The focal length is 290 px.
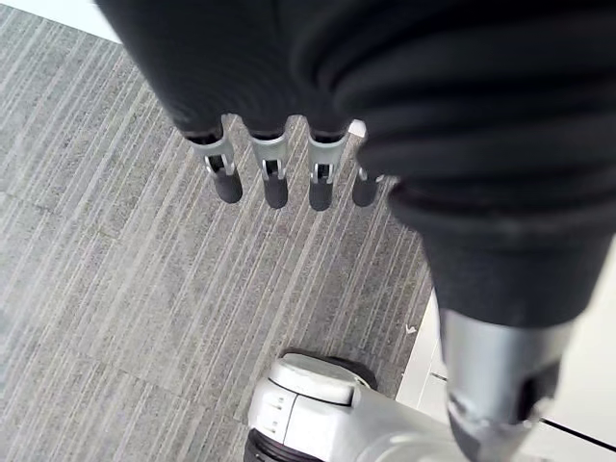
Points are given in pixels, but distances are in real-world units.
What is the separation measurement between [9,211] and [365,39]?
826 millimetres

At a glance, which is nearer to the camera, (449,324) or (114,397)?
(449,324)

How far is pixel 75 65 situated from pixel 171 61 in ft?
2.818

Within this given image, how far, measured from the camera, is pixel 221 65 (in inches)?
2.55

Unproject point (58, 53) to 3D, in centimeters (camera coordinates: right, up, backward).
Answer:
(-59.5, 42.0, -65.9)

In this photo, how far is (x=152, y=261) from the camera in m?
0.589

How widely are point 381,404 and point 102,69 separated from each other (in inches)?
33.74

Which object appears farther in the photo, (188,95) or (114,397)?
(114,397)

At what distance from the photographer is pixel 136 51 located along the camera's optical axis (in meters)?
0.064

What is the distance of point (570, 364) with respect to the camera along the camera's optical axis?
0.889ft

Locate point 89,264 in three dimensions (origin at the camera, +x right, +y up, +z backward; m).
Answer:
(-0.453, -0.053, -0.579)

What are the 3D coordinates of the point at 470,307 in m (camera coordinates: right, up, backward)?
(0.037, -0.017, -0.072)

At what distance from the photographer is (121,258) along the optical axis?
0.586m

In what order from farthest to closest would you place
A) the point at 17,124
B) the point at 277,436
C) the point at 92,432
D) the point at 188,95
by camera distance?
the point at 17,124 > the point at 92,432 > the point at 277,436 > the point at 188,95

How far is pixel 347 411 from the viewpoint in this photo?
29.0 cm

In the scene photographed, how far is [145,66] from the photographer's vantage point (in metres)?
0.071

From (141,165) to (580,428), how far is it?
30.59 inches

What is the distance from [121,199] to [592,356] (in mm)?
761

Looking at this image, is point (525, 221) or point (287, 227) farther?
point (287, 227)

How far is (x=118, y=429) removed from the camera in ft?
1.685

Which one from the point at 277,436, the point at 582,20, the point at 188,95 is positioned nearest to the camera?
the point at 582,20

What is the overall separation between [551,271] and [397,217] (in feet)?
0.113

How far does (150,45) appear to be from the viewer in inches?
2.35
